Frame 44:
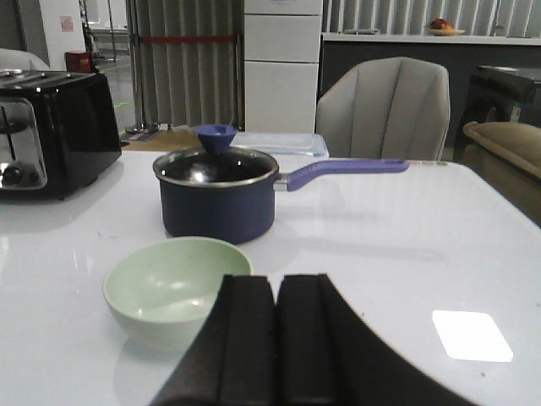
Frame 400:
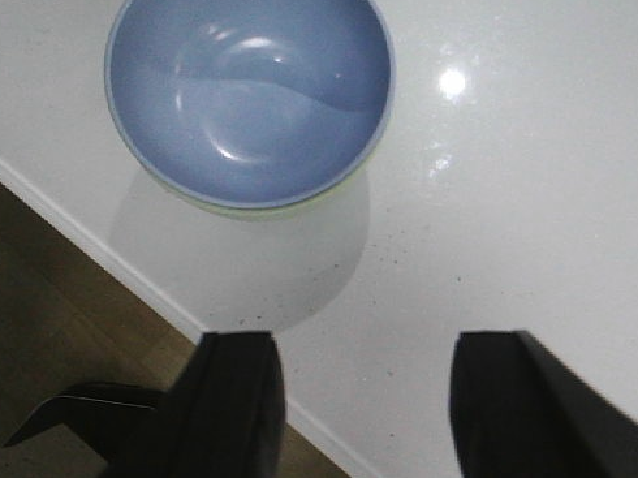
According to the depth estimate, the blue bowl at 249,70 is 35.7 cm from the camera.
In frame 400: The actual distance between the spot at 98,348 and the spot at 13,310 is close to 17.6 cm.
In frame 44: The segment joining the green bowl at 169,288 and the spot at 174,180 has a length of 13.6 cm.
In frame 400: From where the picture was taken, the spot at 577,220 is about 34.6 cm away.
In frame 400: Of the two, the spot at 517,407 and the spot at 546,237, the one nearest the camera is the spot at 517,407.
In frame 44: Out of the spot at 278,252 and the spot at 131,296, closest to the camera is the spot at 131,296.
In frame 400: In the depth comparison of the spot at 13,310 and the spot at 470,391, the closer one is the spot at 470,391.
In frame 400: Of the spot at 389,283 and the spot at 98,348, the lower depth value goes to the spot at 389,283.
